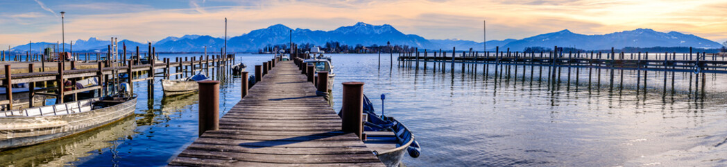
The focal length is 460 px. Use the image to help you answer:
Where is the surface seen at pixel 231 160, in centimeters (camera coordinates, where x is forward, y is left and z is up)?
(638, 184, -107)

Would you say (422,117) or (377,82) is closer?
(422,117)

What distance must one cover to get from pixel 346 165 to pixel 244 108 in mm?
5729

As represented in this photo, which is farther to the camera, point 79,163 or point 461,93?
point 461,93

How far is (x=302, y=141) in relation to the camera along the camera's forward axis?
299 inches

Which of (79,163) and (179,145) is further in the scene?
(179,145)

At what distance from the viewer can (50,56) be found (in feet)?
186

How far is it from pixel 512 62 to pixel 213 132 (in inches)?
2202

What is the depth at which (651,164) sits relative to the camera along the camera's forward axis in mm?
12852

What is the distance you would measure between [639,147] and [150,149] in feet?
51.6

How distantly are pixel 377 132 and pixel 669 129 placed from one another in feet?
42.1

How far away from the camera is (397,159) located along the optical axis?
9.62 meters

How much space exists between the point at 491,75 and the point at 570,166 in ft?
149

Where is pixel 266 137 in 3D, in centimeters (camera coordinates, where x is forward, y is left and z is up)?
(785, 166, -92)

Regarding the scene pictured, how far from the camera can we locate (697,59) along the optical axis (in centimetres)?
3669

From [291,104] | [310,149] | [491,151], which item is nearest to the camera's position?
[310,149]

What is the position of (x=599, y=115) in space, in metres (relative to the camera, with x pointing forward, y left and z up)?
(21.86, -11.24, -1.51)

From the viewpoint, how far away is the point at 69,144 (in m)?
15.0

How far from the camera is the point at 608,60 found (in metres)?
44.5

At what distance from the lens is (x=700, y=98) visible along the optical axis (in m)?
29.0

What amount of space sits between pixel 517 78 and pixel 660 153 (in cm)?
3657

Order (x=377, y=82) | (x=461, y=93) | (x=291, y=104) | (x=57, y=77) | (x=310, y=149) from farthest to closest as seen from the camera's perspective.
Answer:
(x=377, y=82) > (x=461, y=93) > (x=57, y=77) > (x=291, y=104) > (x=310, y=149)

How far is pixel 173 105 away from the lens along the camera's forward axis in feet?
85.1
